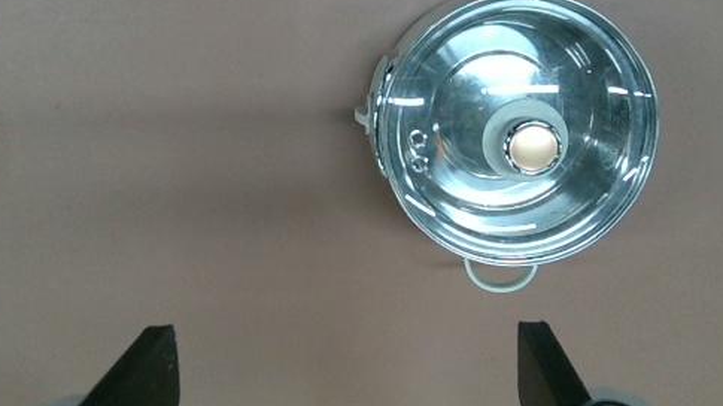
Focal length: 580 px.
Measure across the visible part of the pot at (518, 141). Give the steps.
Actual span: about 24.1 cm
Opposite edges: (411, 217), (619, 31)
Apparent span = sqrt((619 - 411)^2 + (217 - 31)^2) = 279 px
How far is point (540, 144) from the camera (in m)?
0.451
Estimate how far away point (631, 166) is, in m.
0.522
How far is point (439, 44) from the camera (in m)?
0.550
